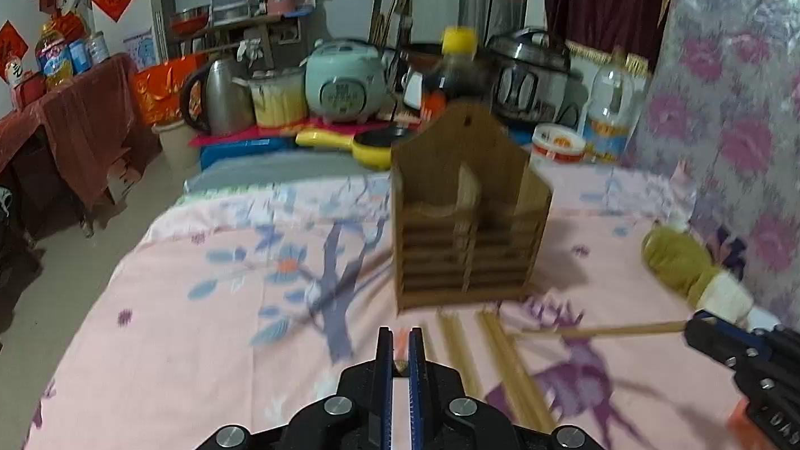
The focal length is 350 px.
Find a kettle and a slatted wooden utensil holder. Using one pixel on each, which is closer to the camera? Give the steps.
Kettle: at (228, 110), depth ≈ 81.4 cm
Slatted wooden utensil holder: at (469, 199), depth ≈ 30.5 cm
Compare the depths: 30.5 < 81.4
Answer: slatted wooden utensil holder
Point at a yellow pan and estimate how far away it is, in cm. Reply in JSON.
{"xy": [372, 148], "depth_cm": 64.3}
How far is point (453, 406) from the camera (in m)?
0.072
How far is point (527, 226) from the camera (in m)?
0.313
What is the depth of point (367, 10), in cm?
187.8
